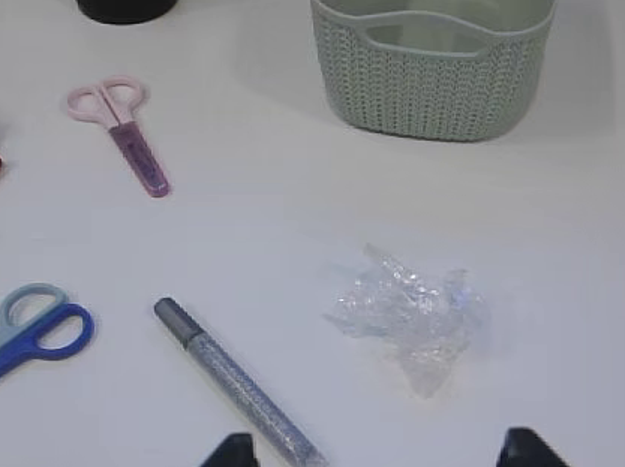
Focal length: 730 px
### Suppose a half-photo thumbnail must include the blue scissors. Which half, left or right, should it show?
left

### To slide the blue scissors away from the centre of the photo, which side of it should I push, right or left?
right

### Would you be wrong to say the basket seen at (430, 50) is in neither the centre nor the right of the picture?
yes

